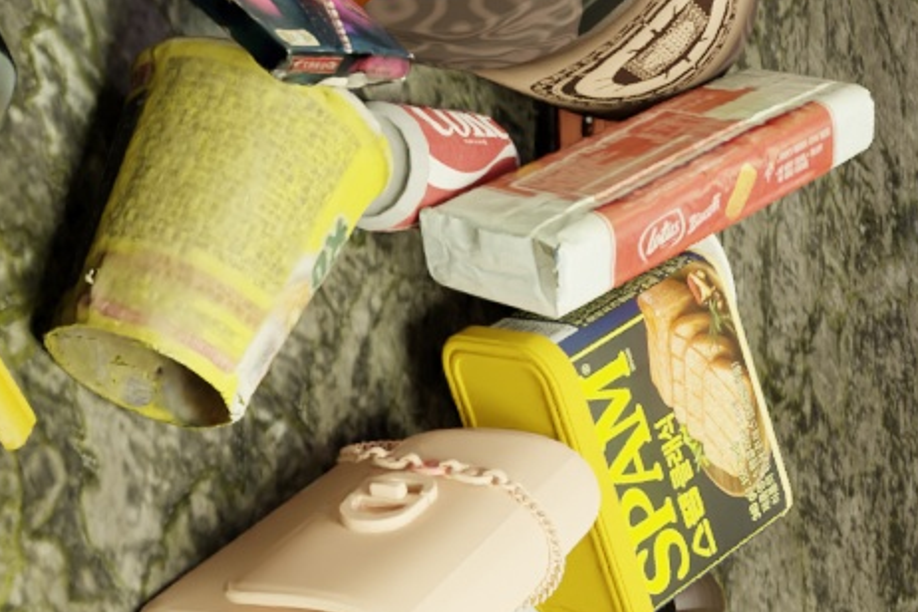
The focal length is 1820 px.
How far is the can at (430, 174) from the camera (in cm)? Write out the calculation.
Opposite edges: (359, 226), (510, 136)
True size ≈ 7.6 cm
Apparent size = √((510 - 359)² + (226 - 136)²) = 176 px
Distance from the camera = focal length · true size / apparent size = 1820 · 7.6 / 176 = 78.6 cm
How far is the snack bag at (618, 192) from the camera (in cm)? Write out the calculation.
Opposite edges: (438, 284), (868, 90)
True size ≈ 20.4 cm
Apparent size = √((868 - 438)² + (284 - 90)²) = 472 px
Distance from the camera = focal length · true size / apparent size = 1820 · 20.4 / 472 = 78.7 cm
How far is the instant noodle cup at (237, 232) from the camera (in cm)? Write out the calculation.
Opposite edges: (280, 80), (138, 413)
True size ≈ 12.3 cm
Apparent size = √((280 - 138)² + (413 - 80)²) = 362 px
Distance from the camera = focal length · true size / apparent size = 1820 · 12.3 / 362 = 61.8 cm
